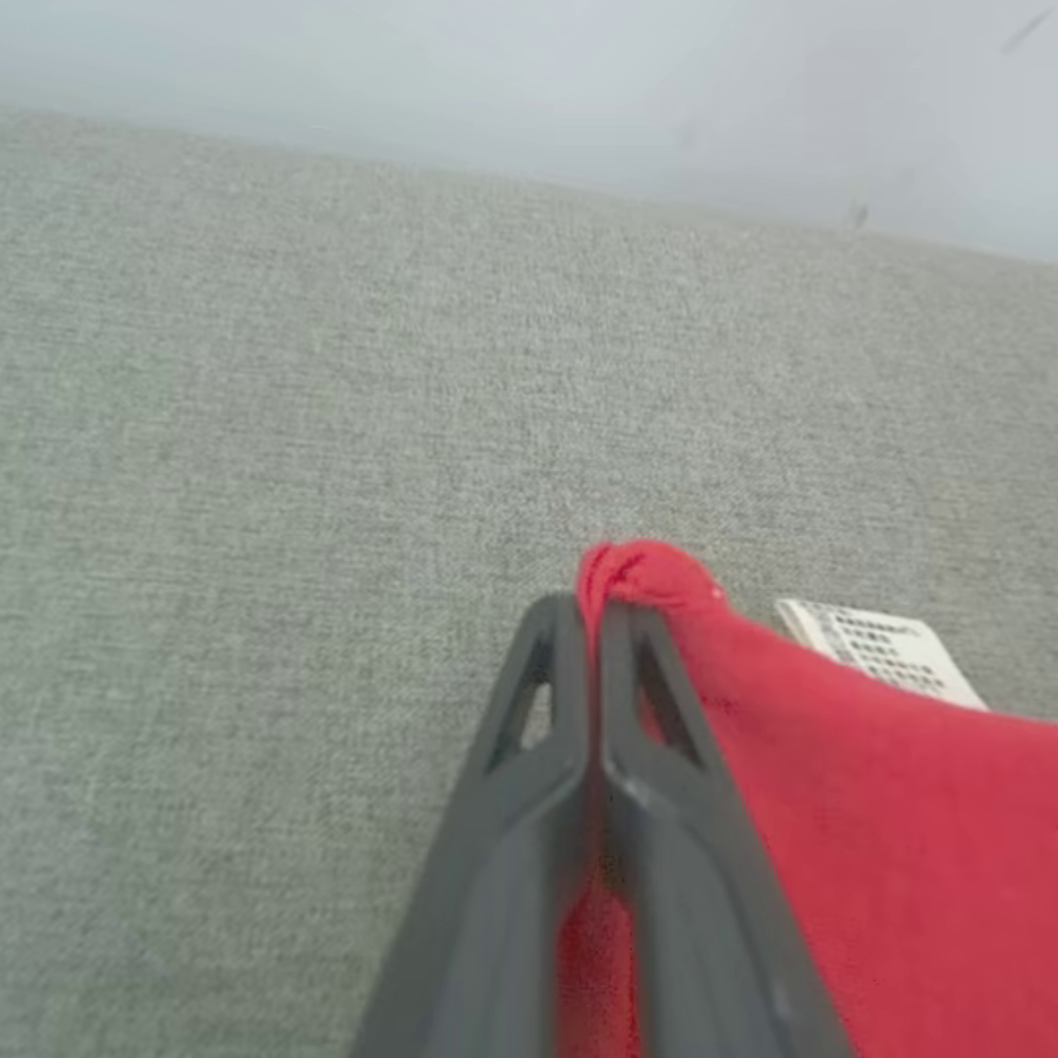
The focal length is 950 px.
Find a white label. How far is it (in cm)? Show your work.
Location: (876, 652)
Edge pixels: (780, 617), (959, 668)
Size in the image = sqrt((959 - 780)**2 + (668 - 617)**2) = 186 px
Actual size ~ 3.2 cm
Depth = focal length * actual size / size in the image = 950 * 3.2 / 186 = 16.3 cm
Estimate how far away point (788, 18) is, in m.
0.35
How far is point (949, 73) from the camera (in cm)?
37.4
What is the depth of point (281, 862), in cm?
11.8
